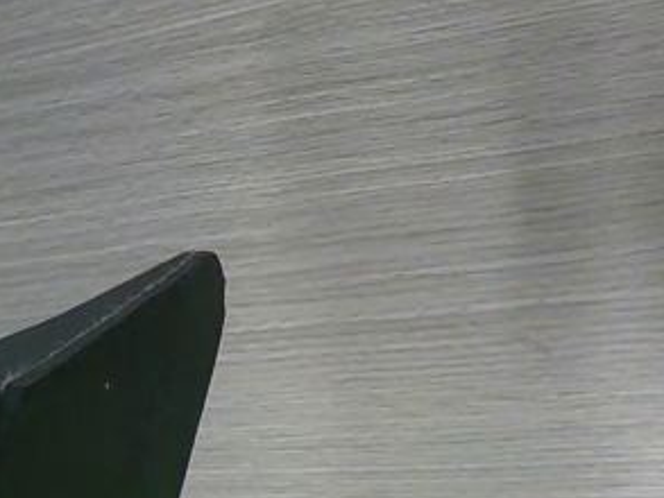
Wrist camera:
which one is more distant point [311, 7] or point [37, 182]
Use a full sentence.
As for point [311, 7] and point [37, 182], the farther away is point [37, 182].

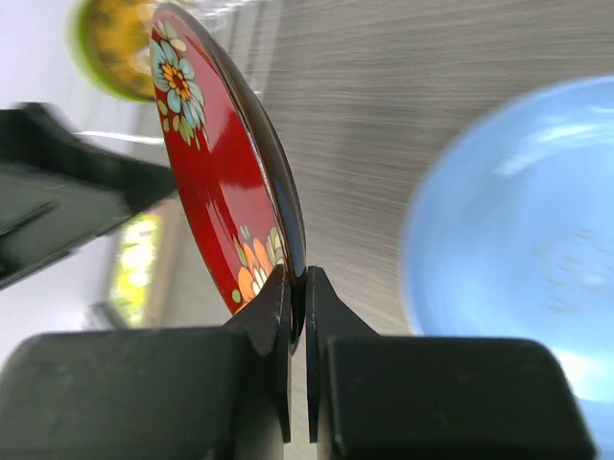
which one is more distant point [307, 229] or point [574, 185]
Use a full sentence.
As for point [307, 229] and point [574, 185], the farther away is point [307, 229].

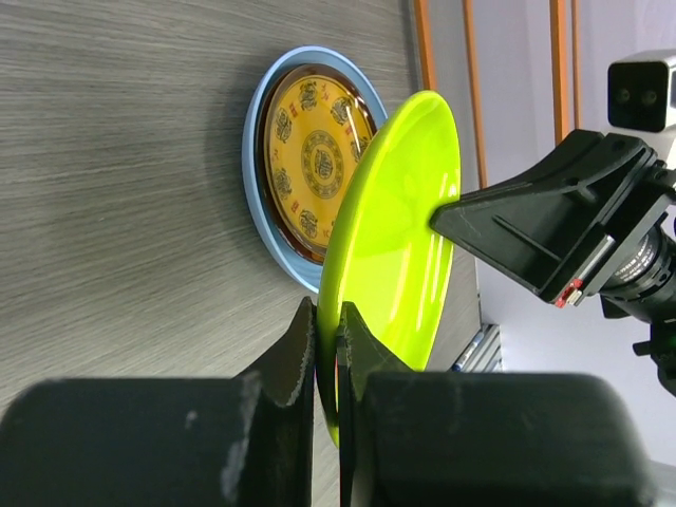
which one is more distant point [640, 216] or point [295, 325]
Use a full sentence.
As for point [640, 216] and point [295, 325], the farther away is point [640, 216].

